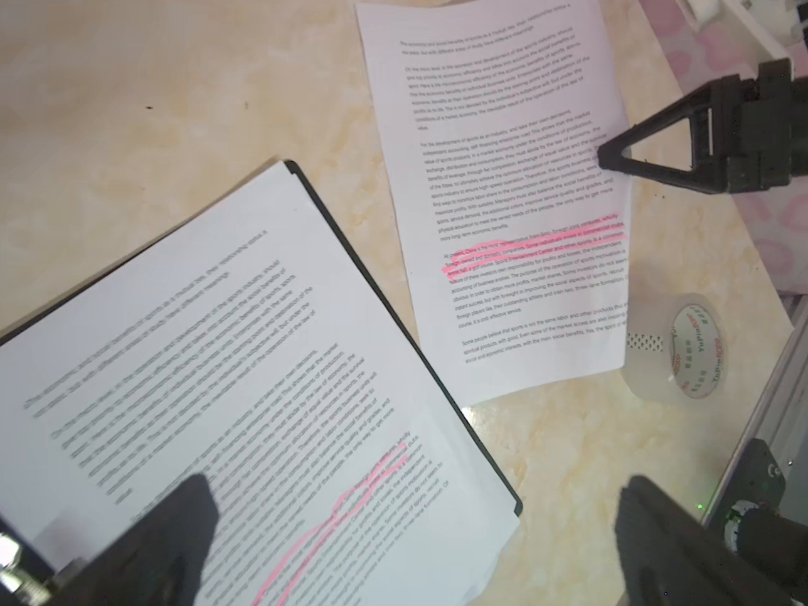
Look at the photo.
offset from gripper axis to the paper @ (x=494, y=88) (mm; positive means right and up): [74, 47]
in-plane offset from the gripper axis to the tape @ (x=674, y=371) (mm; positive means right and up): [228, -156]
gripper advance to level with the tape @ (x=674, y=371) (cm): 22.1
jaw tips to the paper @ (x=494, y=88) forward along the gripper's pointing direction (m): 0.328
